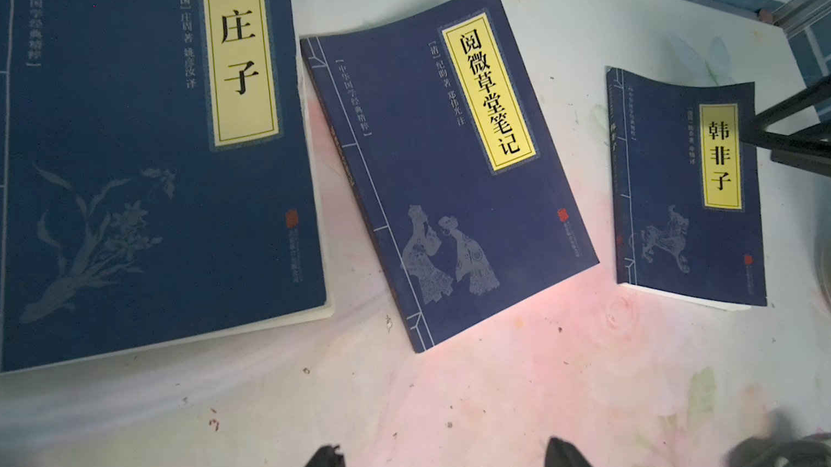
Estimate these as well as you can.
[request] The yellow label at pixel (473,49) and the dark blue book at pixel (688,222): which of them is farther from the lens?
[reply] The dark blue book
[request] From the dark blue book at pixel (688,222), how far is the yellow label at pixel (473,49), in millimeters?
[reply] About 215 mm
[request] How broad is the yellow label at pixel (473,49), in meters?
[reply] About 0.029 m
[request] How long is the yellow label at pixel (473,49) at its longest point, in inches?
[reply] About 3.5 in
